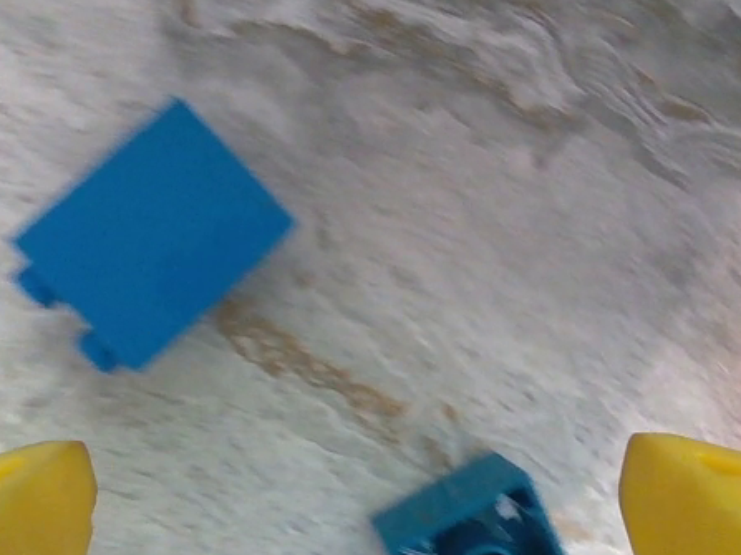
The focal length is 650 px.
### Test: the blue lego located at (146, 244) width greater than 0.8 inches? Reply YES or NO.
YES

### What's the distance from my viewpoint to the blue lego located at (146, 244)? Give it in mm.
112

